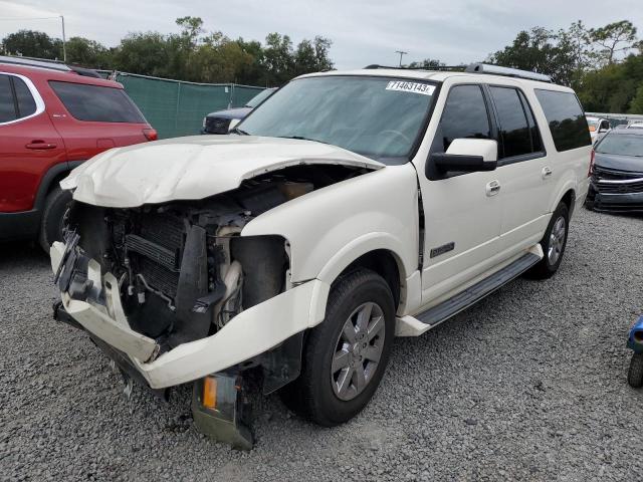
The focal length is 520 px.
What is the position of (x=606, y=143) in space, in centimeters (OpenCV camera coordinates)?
(608, -209, 1120)

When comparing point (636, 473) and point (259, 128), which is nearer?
point (636, 473)

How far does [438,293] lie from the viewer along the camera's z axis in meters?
3.46

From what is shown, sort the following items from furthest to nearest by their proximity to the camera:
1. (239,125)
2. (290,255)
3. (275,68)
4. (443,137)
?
(275,68) → (239,125) → (443,137) → (290,255)

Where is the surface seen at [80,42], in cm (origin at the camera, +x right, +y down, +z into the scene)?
(-3586, -2958, 7812)

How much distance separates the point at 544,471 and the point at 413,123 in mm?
2094

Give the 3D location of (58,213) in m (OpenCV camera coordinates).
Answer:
(-2.44, -0.26, 4.88)

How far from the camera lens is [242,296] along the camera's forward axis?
2340mm

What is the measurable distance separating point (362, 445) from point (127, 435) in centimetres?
121

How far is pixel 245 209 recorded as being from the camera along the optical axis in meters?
2.37

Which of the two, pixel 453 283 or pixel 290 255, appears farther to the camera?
pixel 453 283

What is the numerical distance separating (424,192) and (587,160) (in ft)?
11.8

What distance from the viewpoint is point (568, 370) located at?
12.0ft

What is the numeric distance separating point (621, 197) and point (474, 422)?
27.6 feet

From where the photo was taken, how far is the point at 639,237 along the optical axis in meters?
7.99

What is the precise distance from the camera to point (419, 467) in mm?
2604

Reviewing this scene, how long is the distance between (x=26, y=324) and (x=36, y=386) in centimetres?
95

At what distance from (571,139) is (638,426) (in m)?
3.19

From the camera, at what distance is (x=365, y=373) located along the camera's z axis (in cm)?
289

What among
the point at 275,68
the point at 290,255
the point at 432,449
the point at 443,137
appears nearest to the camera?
the point at 290,255

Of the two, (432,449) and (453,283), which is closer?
(432,449)

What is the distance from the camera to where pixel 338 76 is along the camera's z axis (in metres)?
3.90

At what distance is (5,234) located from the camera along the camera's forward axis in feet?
15.2
